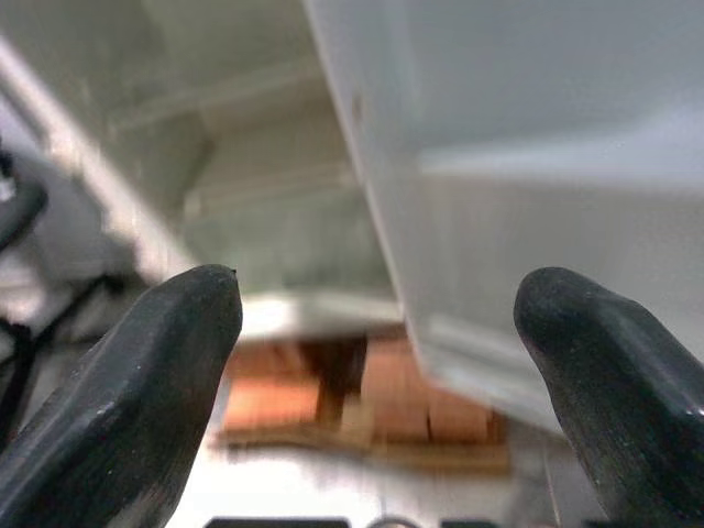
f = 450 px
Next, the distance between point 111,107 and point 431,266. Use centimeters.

53.7 centimeters

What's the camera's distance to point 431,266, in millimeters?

485 millimeters

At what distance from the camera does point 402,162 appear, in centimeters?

40.1 centimeters

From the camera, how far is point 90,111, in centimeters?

62.8 centimeters

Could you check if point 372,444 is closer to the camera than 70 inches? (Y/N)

Y

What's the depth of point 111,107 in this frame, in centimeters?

66.7 centimeters

